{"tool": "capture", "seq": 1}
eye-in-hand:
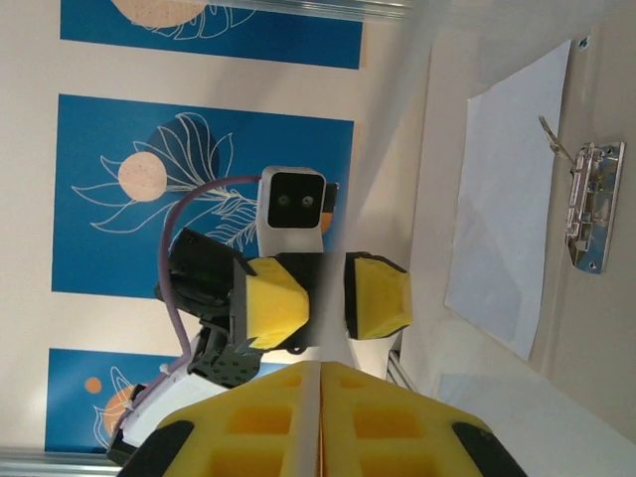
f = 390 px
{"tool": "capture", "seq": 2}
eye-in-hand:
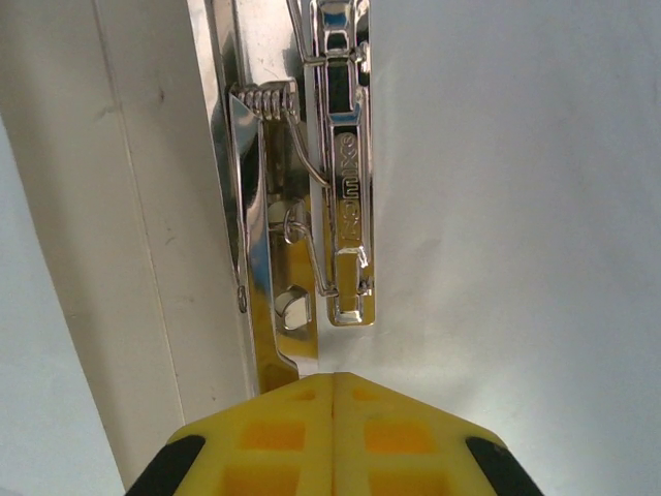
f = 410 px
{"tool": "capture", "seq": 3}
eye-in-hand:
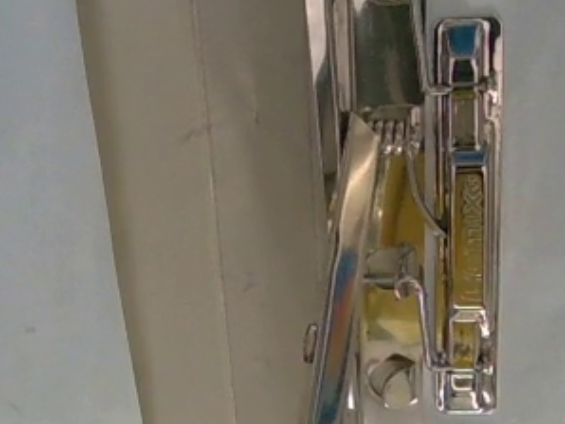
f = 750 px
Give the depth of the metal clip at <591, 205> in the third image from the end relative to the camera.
About 0.307 meters from the camera.
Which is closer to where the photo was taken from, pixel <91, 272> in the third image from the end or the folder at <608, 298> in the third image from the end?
Going with the folder at <608, 298> in the third image from the end.
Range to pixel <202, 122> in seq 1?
Roughly 0.823 meters from the viewpoint.
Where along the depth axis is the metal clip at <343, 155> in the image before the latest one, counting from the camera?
The metal clip at <343, 155> in the image before the latest one sits about 0.076 meters away.
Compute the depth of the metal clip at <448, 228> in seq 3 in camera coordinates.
I'd estimate 0.124 meters.
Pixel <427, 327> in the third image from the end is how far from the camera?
About 0.654 meters.
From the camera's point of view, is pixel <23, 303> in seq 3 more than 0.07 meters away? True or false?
True.
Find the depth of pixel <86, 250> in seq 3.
Pixel <86, 250> in seq 3 sits about 0.142 meters away.
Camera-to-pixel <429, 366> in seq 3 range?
It's about 0.133 meters away.
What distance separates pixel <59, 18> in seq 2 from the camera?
Roughly 0.074 meters from the viewpoint.
